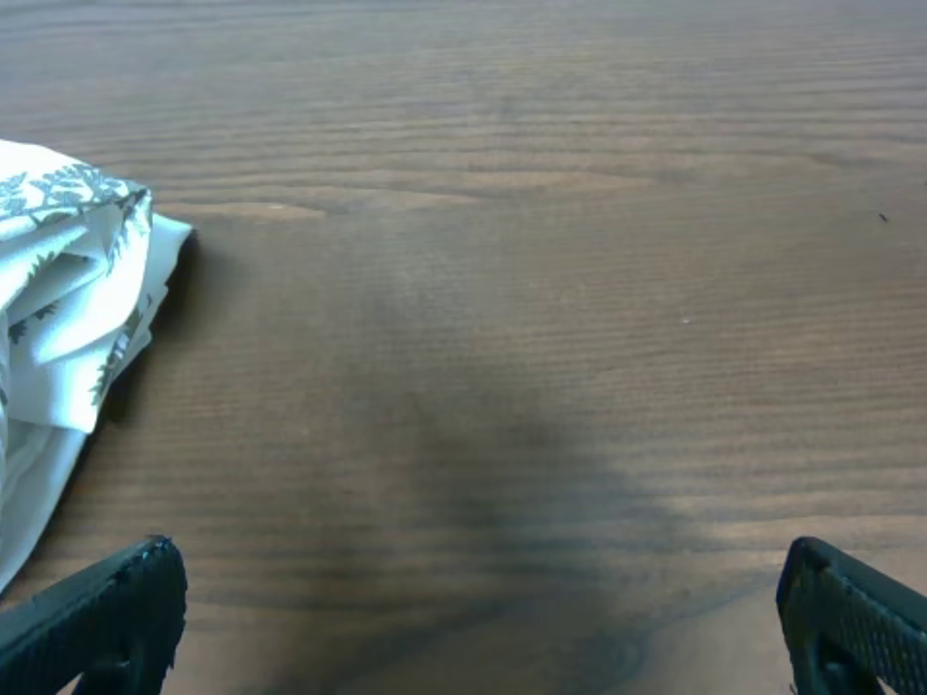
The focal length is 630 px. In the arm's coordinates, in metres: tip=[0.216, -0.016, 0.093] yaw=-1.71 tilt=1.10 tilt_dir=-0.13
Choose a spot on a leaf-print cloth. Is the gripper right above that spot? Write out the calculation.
Leaf-print cloth: pixel (14, 250)
Going straight down, the gripper lands at: (476, 683)
Offset right in the picture ≈ -0.118 m
Offset up in the picture ≈ 0.085 m
Picture right, in the arm's axes = (cos(yaw), sin(yaw)) = (cos(-1.71), sin(-1.71)) = (-0.139, -0.990)
Picture up, in the arm's axes = (-sin(yaw), cos(yaw)) = (0.990, -0.139)
Move = offset right * picture right + offset up * picture up = -0.118 * (-0.139, -0.990) + 0.085 * (0.990, -0.139) = (0.101, 0.105) m
Goal = tip + move = (0.216, -0.016) + (0.101, 0.105) = (0.317, 0.089) m
Distance to move = sqrt(0.101^2 + 0.105^2) = 0.146 m
Lined up (within 0.02 m)? 0.146 >= 0.02, so no
